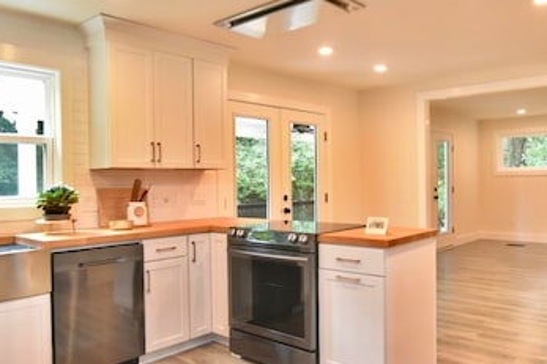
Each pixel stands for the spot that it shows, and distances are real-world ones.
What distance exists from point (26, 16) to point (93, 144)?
38.0 inches

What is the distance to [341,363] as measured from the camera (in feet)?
9.45

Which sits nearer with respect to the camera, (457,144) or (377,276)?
(377,276)

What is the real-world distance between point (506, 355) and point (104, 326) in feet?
8.82

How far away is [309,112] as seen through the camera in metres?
5.65

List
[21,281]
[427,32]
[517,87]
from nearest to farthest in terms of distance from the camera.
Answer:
[21,281], [427,32], [517,87]

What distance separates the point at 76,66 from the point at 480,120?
26.1 feet

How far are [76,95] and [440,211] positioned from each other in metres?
6.55

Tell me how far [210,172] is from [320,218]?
1773 millimetres

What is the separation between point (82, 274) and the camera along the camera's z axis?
9.58ft

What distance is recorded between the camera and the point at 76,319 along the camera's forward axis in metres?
2.89

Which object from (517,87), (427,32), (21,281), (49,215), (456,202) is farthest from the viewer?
(456,202)

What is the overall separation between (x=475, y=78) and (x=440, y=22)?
1940mm

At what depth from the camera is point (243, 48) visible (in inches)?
169

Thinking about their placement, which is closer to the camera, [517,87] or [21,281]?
[21,281]

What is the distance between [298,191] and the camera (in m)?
5.51

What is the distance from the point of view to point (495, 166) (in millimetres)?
9413

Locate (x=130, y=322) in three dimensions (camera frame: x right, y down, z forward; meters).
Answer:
(-0.93, 0.91, 3.15)

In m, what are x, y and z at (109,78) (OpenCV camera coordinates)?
(-1.16, -0.73, 3.44)

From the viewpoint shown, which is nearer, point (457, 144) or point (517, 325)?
point (517, 325)

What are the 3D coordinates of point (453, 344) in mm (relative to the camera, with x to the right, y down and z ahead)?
(1312, 1191, 3636)

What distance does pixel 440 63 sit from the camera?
5.04m

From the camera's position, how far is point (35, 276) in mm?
2721
